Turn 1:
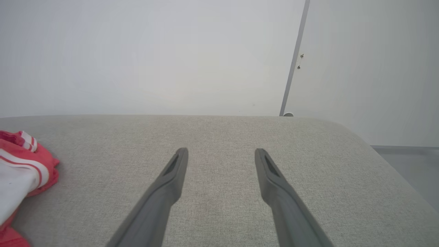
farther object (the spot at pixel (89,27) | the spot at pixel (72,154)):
the spot at pixel (89,27)
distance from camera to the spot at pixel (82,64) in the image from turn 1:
52.9 cm
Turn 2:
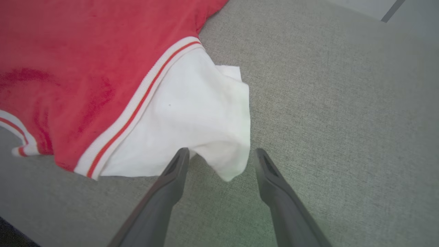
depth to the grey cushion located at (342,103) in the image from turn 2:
16.9 cm
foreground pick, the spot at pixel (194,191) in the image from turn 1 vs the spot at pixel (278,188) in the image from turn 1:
the spot at pixel (278,188) in the image from turn 1
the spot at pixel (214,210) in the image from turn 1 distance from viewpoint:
21.8 cm
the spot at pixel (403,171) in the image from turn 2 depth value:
14.4 cm
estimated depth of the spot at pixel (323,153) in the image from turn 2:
14.6 cm
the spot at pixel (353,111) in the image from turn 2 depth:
16.6 cm
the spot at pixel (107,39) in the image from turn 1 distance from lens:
49.5 cm
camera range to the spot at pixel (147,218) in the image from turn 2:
6.3 cm
